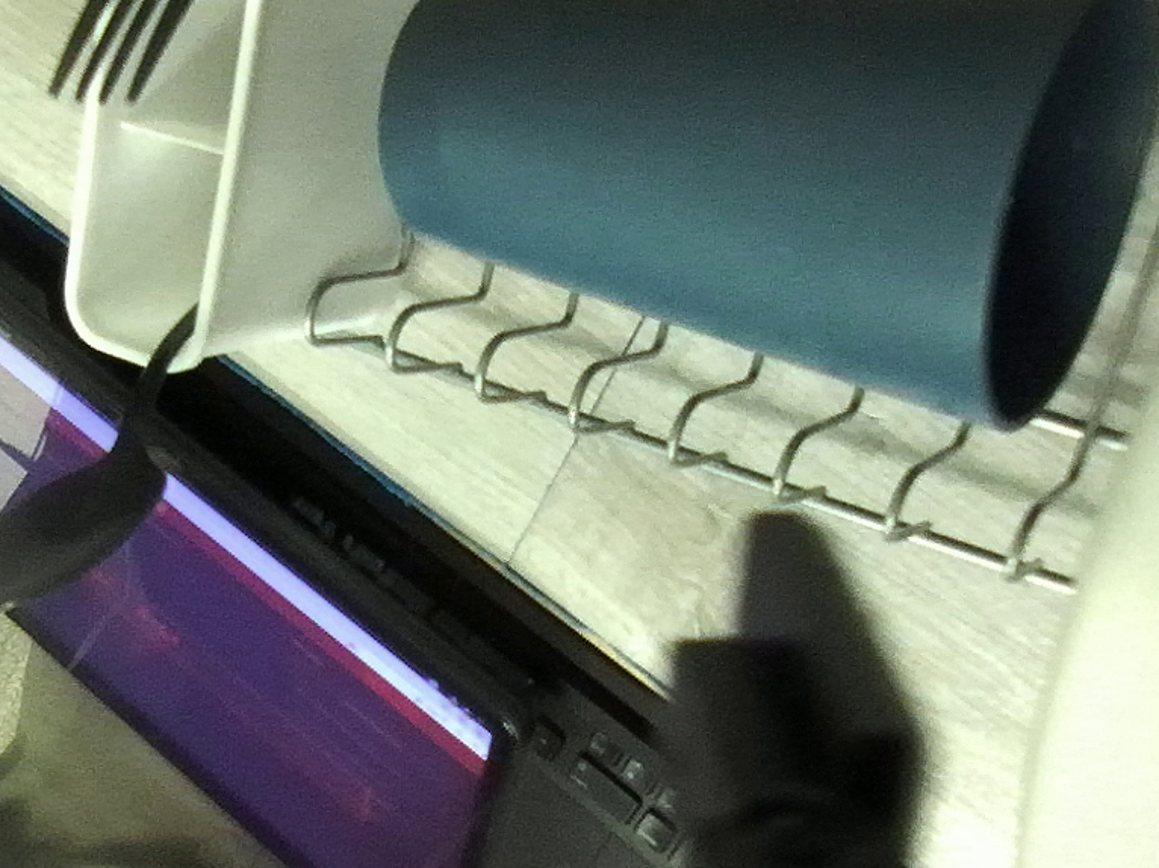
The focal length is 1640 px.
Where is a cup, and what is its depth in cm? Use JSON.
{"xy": [814, 161], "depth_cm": 30.9}
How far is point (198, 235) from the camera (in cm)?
41.0
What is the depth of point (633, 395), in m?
0.444
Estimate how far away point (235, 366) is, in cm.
51.3
